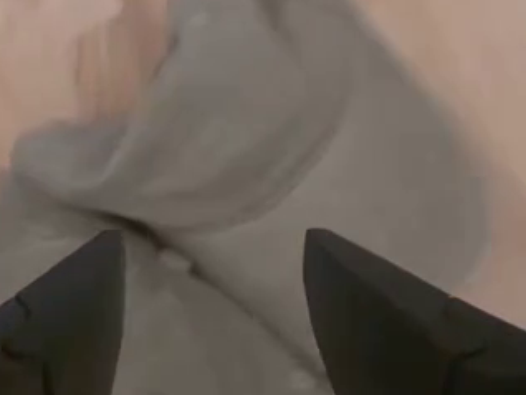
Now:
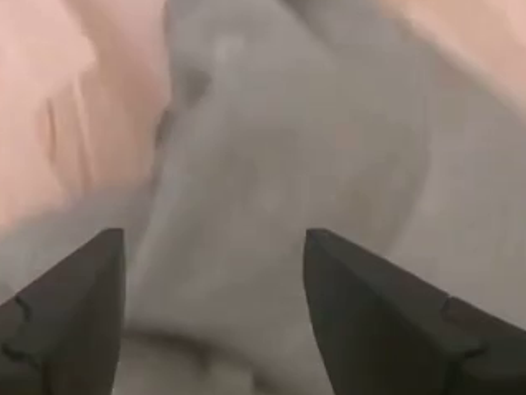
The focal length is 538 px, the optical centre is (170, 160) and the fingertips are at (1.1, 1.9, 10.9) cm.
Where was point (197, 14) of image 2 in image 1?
out of view
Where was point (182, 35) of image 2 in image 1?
[171, 7]
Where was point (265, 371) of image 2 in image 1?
[201, 267]
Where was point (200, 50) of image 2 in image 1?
[183, 18]
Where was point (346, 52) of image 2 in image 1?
[290, 35]
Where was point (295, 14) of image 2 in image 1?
[261, 2]
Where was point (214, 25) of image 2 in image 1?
[196, 1]
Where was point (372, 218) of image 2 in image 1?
[282, 161]
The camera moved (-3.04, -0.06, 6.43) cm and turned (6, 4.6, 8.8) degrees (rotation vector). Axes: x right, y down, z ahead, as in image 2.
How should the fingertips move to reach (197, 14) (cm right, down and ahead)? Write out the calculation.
Same point in image 1: out of view, so can't triangulate
Depth: about 17.0 cm
Right of the camera = (x - centre x) * depth / focal length = (197 - 170) * 17.0 / 538 = 0.9 cm
Down from the camera = (y - centre y) * depth / focal length = (14 - 160) * 17.0 / 538 = -4.6 cm
Offset = (right, down, depth) - fingertips = (0.9, -4.6, 17.0) - (1.1, 1.9, 10.9) = (-0.2, -6.5, 6.1) cm
If I closed now, would that point be between the fingertips? no
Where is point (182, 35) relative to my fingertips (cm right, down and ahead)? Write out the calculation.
Same point in image 1: (171, 7)
Lens distortion: small
Corrected for the turn = (171, 7) rotated by (-6, -4.6, -8.8) degrees = (110, 70)
Shift in x = 110 - 182 = -72 px
Pixels from centre = 110 - 170 = -60 px
Depth = (focal length * move right - pixels from centre * move ahead) / shift = (538 * (-3.04) - (-60) * 6.43) / (-72) = (-1635.52 - (-385.8)) / (-72) = -1249.72 / (-72) = 17.4 cm
Right of the camera = (x - centre x) * depth / focal length = (182 - 170) * 17.4 / 538 = 0.4 cm
Down from the camera = (y - centre y) * depth / focal length = (35 - 160) * 17.4 / 538 = -4.0 cm
Offset = (right, down, depth) - fingertips = (0.4, -4.0, 17.4) - (1.1, 1.9, 10.9) = (-0.7, -5.9, 6.5) cm
If I closed now, would that point be between the fingertips? no
